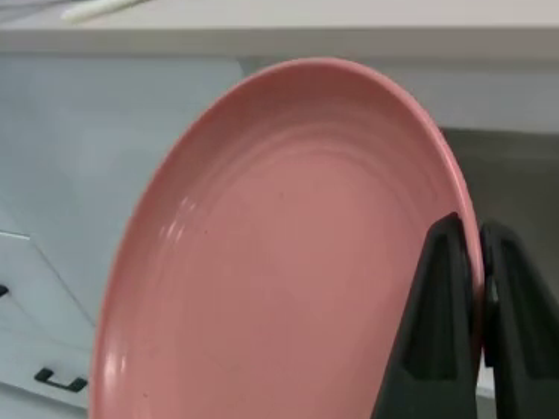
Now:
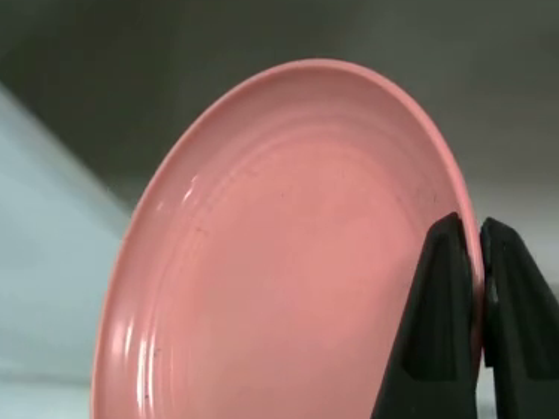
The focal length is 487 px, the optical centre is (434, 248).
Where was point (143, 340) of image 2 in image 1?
hidden
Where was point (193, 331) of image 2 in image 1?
hidden
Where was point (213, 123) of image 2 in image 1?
moved
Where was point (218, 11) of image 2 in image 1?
hidden
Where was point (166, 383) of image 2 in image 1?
hidden
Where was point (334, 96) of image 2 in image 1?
moved
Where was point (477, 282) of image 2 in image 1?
on the gripper
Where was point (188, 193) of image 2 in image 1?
moved
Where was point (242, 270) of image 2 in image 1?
hidden
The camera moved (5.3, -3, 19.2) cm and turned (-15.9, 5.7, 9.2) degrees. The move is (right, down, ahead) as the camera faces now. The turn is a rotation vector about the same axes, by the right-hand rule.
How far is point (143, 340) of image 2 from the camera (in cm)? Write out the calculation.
In image 1: hidden, so can't triangulate
Depth by eye ≈ 18.3 cm
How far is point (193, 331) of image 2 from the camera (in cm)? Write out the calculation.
In image 1: hidden, so can't triangulate
Depth by eye ≈ 18.0 cm
